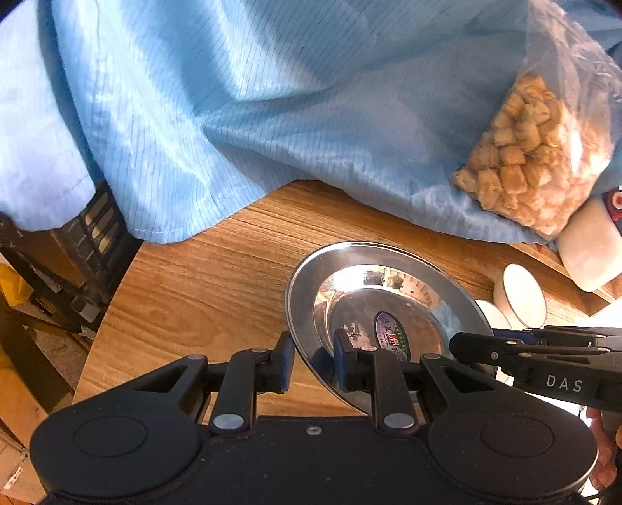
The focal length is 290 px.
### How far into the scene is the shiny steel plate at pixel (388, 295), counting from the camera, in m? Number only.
0.215

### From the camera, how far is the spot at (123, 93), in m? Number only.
0.117

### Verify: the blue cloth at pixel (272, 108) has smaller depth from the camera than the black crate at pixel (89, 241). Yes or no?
no

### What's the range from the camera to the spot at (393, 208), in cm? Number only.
27.8

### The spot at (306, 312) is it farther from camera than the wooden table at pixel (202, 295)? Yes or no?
no

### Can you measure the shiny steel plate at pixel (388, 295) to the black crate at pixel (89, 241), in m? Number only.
0.254

